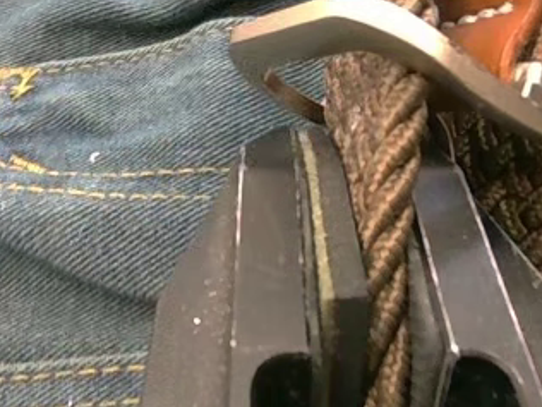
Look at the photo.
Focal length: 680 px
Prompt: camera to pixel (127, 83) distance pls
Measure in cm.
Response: about 14.6cm

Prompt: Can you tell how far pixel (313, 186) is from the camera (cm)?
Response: about 7.0cm

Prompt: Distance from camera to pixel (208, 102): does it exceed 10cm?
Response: yes

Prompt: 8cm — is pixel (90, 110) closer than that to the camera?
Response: no

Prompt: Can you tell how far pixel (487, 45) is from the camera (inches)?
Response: about 2.9in

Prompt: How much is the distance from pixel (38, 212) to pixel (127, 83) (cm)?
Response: about 3.4cm

